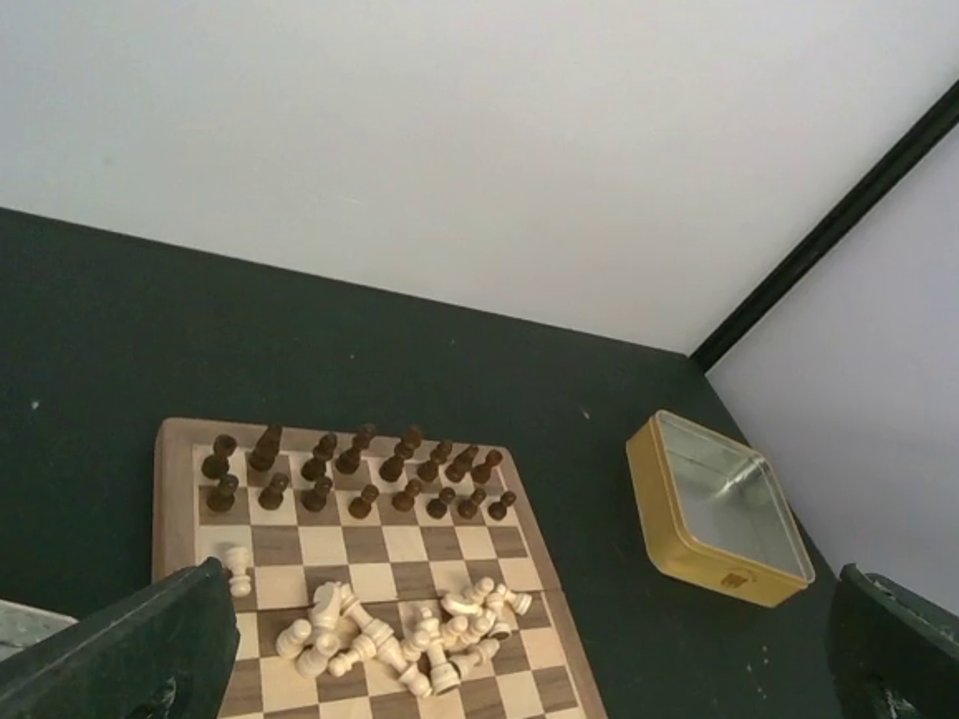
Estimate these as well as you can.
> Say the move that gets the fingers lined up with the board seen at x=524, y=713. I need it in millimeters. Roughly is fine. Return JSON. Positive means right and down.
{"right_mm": -7, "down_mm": 316}
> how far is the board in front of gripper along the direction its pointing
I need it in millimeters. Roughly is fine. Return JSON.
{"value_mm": 223}
